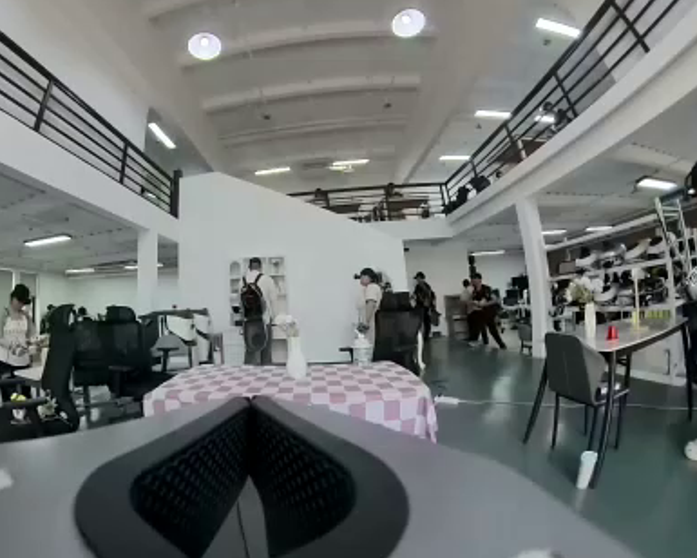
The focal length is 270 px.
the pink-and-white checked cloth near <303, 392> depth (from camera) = 108 cm.
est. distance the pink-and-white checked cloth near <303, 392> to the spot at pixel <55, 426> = 145 cm.
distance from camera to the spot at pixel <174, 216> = 404 cm.
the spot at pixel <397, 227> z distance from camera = 611 cm.
